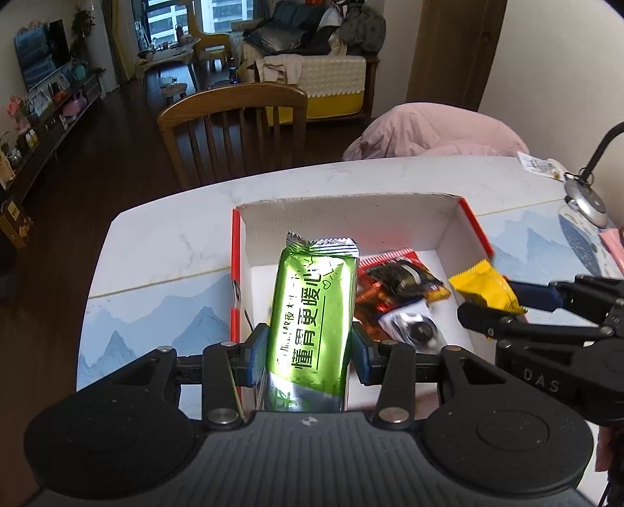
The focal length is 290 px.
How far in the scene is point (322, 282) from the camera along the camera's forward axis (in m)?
0.154

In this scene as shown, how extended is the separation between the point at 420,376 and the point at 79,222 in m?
2.045

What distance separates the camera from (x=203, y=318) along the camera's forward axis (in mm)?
338

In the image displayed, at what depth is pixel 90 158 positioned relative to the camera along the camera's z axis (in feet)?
6.244

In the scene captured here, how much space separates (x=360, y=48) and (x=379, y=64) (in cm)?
20.7

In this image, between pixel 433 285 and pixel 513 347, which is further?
pixel 433 285

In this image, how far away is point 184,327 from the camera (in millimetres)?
328

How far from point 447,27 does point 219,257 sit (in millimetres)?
2361

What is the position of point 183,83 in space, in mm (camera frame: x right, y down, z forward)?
(-1316, -1859, 2455)

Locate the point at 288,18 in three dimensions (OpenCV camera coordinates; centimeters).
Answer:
(-22.8, -271.3, 244.9)

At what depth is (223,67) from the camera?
126.30 inches

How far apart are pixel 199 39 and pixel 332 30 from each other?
2.384m

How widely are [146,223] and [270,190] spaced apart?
21.9 centimetres

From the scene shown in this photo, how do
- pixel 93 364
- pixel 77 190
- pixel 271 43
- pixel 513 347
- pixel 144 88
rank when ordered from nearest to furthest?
1. pixel 513 347
2. pixel 93 364
3. pixel 77 190
4. pixel 271 43
5. pixel 144 88

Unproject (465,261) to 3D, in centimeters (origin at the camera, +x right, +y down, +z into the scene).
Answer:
(19.7, 0.1, 33.1)

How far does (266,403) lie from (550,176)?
0.876m

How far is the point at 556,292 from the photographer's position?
141 millimetres

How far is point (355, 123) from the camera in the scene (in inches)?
78.66

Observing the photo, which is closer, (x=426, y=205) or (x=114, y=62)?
(x=426, y=205)

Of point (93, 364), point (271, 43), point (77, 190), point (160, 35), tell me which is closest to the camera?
point (93, 364)

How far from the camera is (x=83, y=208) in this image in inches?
59.68

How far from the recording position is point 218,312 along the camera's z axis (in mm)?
344

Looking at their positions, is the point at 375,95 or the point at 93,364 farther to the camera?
the point at 375,95
